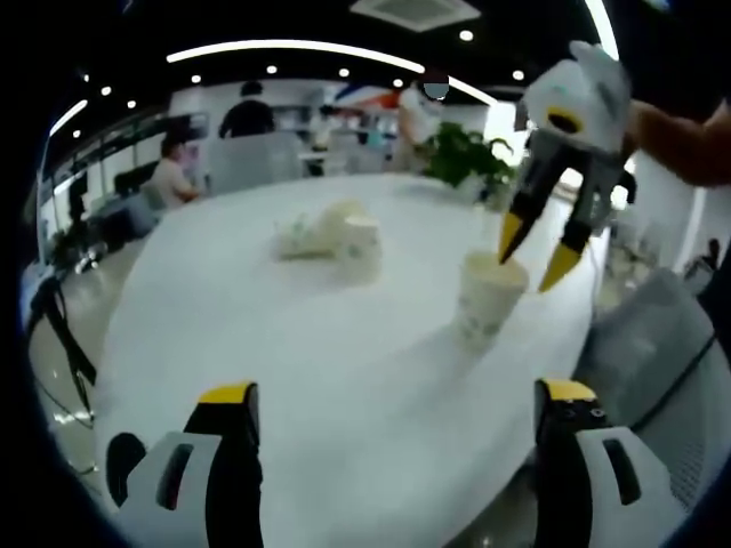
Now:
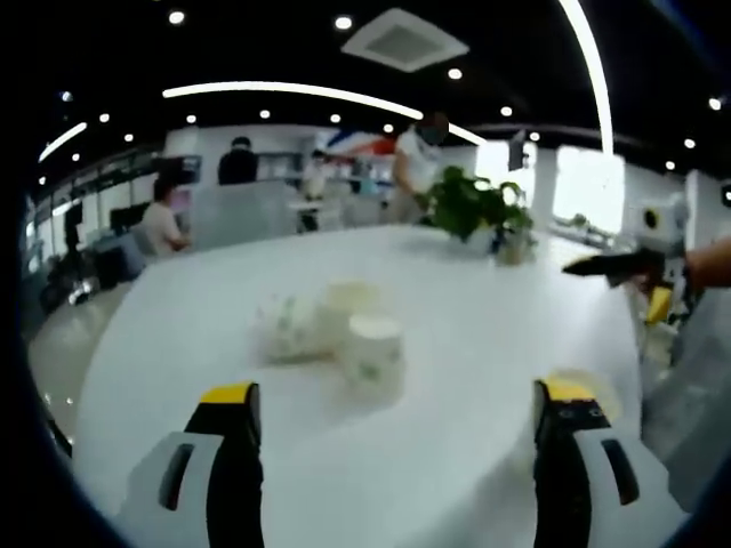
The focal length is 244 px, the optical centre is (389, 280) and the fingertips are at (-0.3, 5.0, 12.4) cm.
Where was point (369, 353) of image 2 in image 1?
[356, 239]
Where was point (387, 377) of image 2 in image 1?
[368, 257]
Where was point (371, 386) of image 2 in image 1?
[357, 263]
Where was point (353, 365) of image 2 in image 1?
[344, 253]
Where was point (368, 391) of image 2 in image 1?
[354, 269]
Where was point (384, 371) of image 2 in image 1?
[366, 253]
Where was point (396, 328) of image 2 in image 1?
[378, 223]
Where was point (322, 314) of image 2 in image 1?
[326, 219]
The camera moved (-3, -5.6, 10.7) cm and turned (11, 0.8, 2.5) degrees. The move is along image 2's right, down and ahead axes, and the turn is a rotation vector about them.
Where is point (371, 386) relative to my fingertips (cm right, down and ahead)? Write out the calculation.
Match in image 1: (357, 263)
Lens distortion: too large to triangulate
Depth by eye ≈ 21.6 cm
Right of the camera ≈ -1.7 cm
Down from the camera ≈ 10.1 cm
From the fingertips = (right, down, depth) - fingertips = (-1.7, 10.1, 21.6) - (-0.3, 5.0, 12.4) = (-1.4, 5.1, 9.2) cm
Between the fingers? no
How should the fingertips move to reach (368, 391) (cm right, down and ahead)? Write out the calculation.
Match in image 1: (354, 269)
Lens distortion: too large to triangulate
Depth by eye ≈ 22.0 cm
Right of the camera ≈ -2.1 cm
Down from the camera ≈ 10.8 cm
From the fingertips = (right, down, depth) - fingertips = (-2.1, 10.8, 22.0) - (-0.3, 5.0, 12.4) = (-1.8, 5.8, 9.6) cm
Between the fingers? no
